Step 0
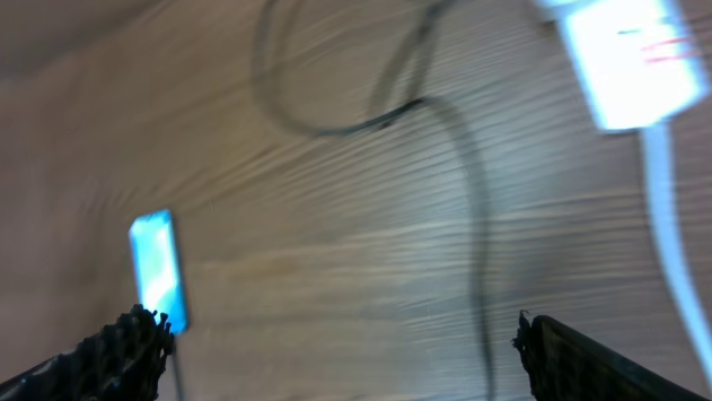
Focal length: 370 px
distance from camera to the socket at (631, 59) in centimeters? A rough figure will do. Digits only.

28

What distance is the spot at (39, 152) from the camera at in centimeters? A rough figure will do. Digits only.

60

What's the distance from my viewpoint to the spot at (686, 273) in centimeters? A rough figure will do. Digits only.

29

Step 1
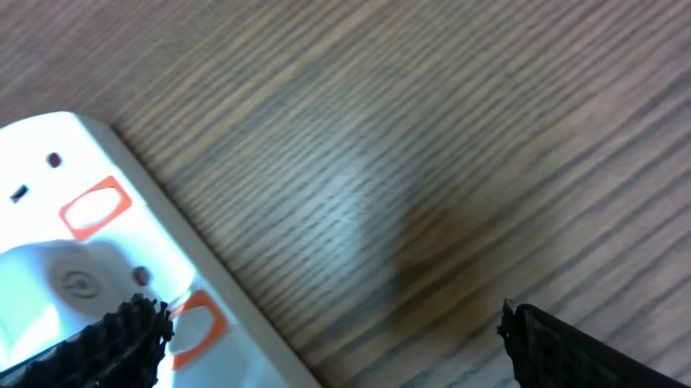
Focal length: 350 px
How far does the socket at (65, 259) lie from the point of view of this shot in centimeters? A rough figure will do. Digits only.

10

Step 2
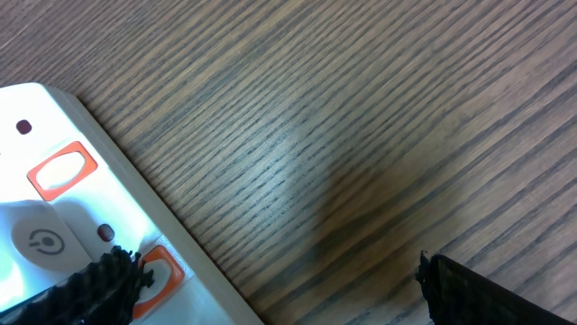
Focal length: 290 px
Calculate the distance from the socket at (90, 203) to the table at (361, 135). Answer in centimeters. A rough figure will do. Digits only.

11

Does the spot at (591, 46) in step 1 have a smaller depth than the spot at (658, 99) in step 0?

Yes

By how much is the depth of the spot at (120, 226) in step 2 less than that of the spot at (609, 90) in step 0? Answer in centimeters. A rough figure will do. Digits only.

18

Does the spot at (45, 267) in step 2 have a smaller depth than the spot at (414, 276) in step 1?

Yes

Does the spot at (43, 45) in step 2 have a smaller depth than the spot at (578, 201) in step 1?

No

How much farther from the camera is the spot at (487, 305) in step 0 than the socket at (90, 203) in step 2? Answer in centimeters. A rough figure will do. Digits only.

23

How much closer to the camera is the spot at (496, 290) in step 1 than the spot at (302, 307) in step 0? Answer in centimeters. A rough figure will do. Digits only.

29

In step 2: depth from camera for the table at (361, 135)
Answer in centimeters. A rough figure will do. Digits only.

12

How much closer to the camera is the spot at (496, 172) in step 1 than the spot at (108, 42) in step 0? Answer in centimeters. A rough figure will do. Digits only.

42

